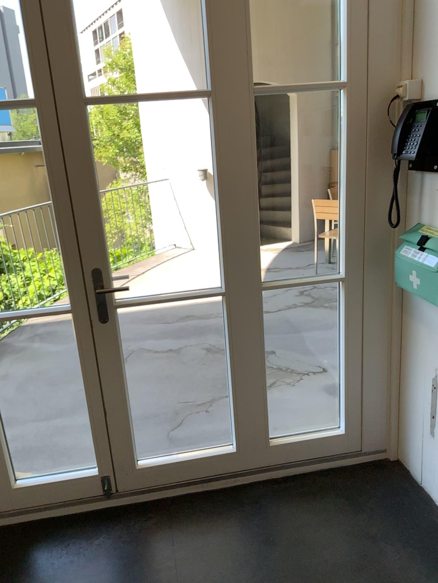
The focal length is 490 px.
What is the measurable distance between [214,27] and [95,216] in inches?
32.4

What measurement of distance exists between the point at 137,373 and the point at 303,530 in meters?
1.70

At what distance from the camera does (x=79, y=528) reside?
6.84 ft

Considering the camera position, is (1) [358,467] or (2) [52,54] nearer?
(2) [52,54]

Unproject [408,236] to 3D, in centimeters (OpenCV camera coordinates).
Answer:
(80, -20, 205)

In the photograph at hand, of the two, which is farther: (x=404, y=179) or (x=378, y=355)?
(x=378, y=355)

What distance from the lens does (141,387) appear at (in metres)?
3.16

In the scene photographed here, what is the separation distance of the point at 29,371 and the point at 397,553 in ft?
7.54

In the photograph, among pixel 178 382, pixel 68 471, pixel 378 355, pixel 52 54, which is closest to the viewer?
pixel 52 54

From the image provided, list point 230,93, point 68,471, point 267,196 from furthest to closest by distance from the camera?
1. point 267,196
2. point 68,471
3. point 230,93

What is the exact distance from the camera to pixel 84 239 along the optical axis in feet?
6.23

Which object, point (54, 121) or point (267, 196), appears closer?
point (54, 121)

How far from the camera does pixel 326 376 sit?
10.4 feet

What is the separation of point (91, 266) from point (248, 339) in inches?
28.8

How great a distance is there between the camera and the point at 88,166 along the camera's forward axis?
1873 mm

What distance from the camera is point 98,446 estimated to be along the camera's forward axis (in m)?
2.18

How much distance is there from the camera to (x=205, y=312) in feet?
14.5

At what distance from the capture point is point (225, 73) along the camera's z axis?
180 cm

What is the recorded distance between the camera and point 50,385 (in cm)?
305

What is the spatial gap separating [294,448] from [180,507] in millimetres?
595

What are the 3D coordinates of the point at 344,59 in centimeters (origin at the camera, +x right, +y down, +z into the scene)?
(49, -88, 189)

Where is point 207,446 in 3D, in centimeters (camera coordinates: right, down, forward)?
(-5, 83, 250)

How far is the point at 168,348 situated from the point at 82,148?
216 centimetres
